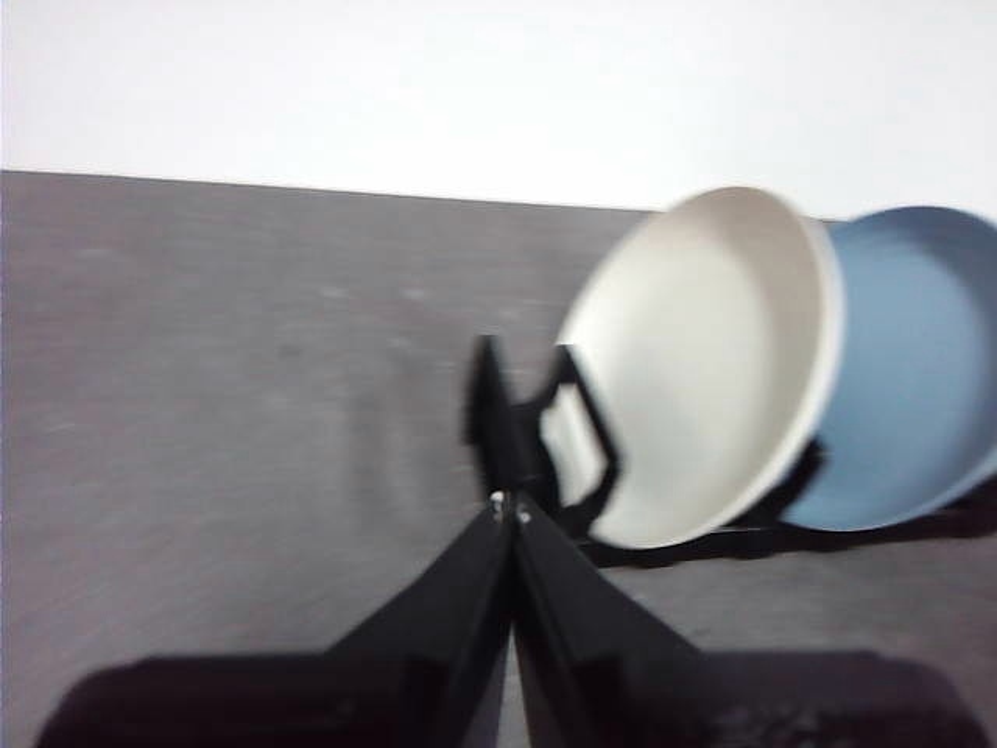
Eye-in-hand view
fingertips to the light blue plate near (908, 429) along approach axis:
24.8 cm
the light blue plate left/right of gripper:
Right
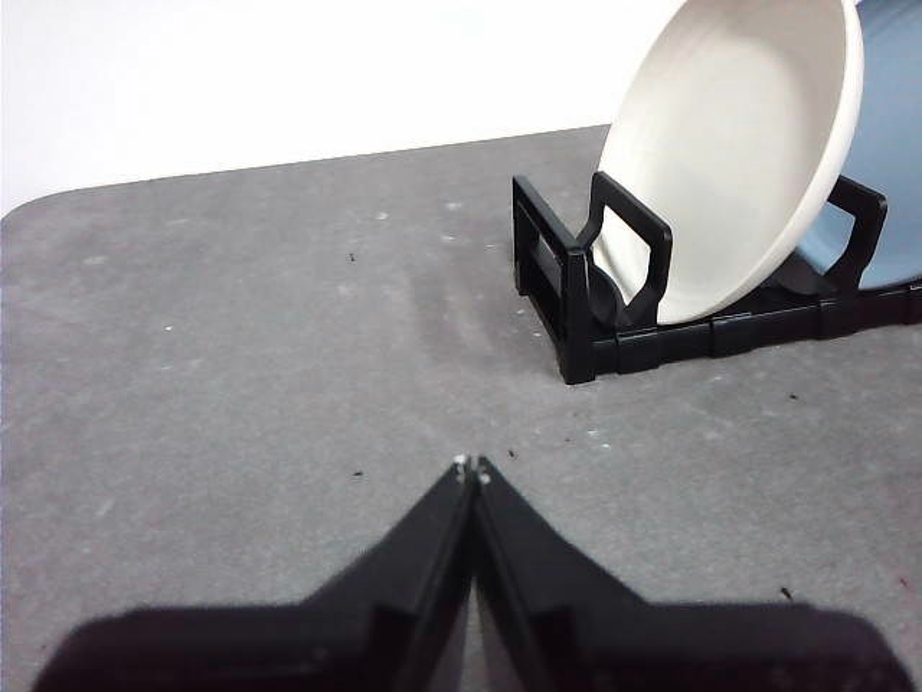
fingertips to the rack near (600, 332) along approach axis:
22.4 cm
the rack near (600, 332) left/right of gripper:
Right
